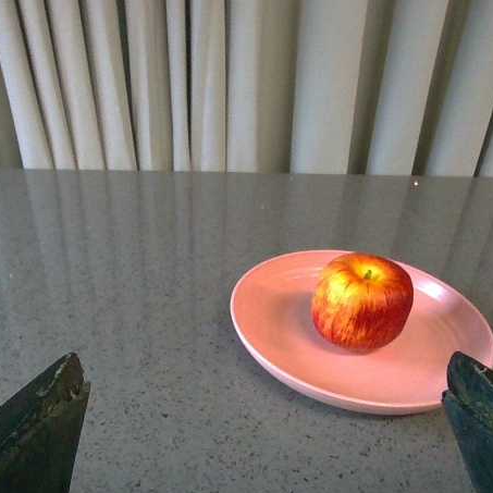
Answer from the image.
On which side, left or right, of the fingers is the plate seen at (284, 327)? right
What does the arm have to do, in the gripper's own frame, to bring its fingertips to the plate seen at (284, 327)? right: 4.6 cm, down: 15.1 cm, forward: 20.7 cm
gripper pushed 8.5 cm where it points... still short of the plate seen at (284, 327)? yes
